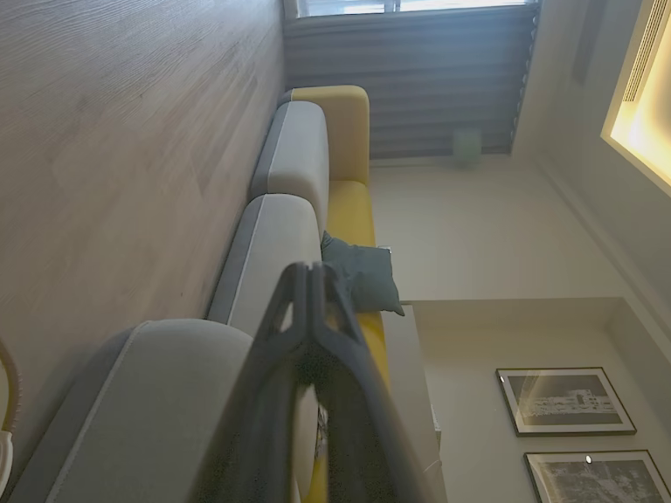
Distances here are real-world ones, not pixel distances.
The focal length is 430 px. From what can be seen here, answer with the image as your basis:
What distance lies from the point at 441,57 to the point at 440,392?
2.568 metres

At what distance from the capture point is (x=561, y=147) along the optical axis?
3547 millimetres

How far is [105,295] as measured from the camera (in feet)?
2.823

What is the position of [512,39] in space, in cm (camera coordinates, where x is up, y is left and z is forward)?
(167.9, -139.9, 330.8)

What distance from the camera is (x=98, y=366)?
69.5 centimetres

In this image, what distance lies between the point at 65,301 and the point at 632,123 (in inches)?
135.33

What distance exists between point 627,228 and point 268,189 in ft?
7.937

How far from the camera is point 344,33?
3292mm

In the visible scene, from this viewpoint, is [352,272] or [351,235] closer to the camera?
[352,272]

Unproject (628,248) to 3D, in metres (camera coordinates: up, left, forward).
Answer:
(0.021, -1.926, 2.848)

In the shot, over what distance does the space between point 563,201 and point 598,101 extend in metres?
0.767

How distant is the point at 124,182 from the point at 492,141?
140.03 inches

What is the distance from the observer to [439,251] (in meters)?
2.947

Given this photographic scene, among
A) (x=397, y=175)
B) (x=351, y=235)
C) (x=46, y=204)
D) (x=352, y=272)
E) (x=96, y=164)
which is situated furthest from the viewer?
(x=397, y=175)

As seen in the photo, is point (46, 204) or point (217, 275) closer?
point (46, 204)

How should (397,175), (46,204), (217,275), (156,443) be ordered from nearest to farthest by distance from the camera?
(156,443), (46,204), (217,275), (397,175)

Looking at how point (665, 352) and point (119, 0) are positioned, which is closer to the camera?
point (119, 0)

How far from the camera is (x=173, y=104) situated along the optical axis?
119.2 centimetres

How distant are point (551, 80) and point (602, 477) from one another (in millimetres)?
2846

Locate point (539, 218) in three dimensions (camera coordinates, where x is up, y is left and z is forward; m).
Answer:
(0.244, -1.504, 3.195)

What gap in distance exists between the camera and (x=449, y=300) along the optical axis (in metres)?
2.610

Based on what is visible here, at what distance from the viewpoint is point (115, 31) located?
0.876m

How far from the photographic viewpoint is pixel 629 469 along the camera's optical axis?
213.0 cm
